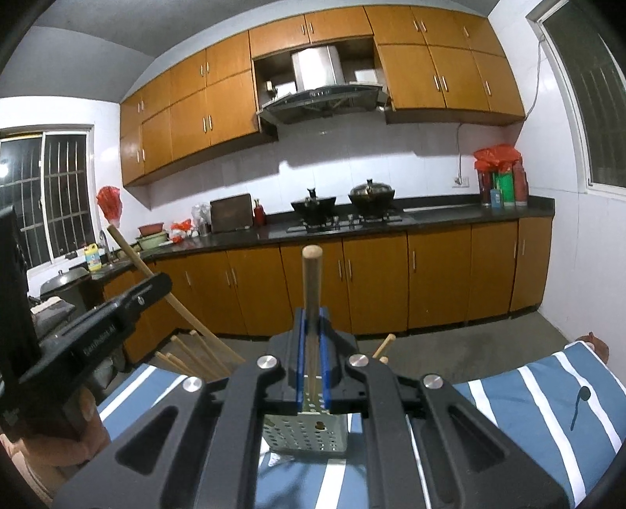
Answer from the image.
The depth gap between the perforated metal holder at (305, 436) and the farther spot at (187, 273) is 1.4 meters.
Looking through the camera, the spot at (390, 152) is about 1.7 meters away.
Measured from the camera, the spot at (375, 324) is 1.5 meters away.
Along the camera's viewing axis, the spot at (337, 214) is 1.9 meters out.
